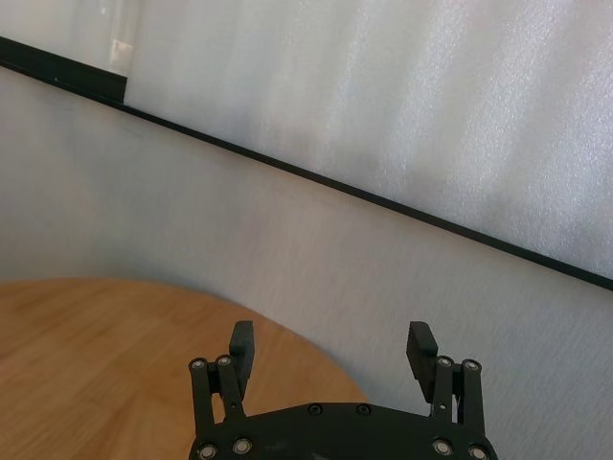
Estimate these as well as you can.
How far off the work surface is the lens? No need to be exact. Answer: roughly 12 in
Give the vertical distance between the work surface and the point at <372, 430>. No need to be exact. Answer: roughly 9 in
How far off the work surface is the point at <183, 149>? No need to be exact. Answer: roughly 8 in
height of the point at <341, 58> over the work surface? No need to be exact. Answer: roughly 16 in
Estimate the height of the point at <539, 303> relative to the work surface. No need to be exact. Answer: roughly 7 in
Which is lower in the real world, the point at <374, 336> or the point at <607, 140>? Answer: the point at <374, 336>
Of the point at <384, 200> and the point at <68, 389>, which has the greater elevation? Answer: the point at <384, 200>
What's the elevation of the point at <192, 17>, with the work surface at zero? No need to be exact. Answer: roughly 16 in
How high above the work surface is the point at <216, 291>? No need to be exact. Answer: roughly 0 in
